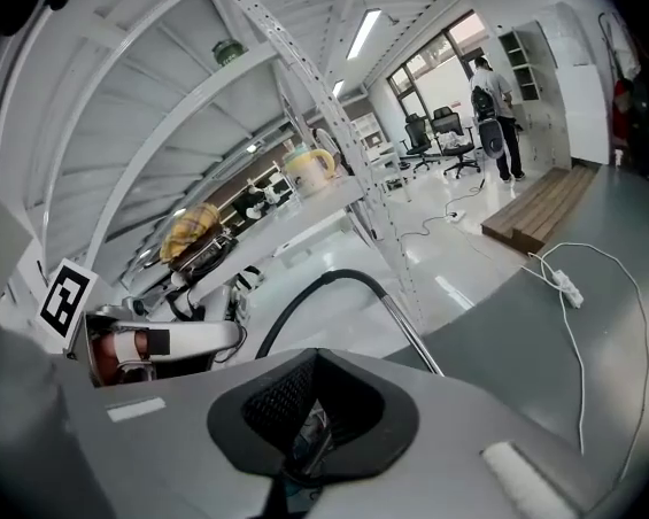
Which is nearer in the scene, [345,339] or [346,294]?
[346,294]

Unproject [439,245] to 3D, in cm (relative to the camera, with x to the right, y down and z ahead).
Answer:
(111.6, -14.1, 151.7)

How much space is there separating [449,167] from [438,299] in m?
3.10

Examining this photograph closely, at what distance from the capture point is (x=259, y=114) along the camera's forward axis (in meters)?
0.61

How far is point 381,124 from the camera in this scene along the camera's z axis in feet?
15.10

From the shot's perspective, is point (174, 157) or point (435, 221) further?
point (435, 221)

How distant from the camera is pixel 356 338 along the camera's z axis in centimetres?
101.3

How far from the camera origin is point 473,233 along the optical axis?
1.35 m

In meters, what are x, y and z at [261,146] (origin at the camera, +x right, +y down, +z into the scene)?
(-1.718, -3.128, 4.118)

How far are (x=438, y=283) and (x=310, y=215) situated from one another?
1.26 meters

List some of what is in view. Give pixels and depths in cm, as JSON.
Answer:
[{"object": "wand", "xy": [415, 342], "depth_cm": 44.0}]

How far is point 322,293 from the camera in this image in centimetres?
74.4

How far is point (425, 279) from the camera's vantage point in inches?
52.39

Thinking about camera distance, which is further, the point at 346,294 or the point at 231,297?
the point at 231,297

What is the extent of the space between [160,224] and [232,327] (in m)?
1.31

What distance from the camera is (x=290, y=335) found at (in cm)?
65.7

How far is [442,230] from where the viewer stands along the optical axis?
1.64 m

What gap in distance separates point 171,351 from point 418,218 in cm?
242.4
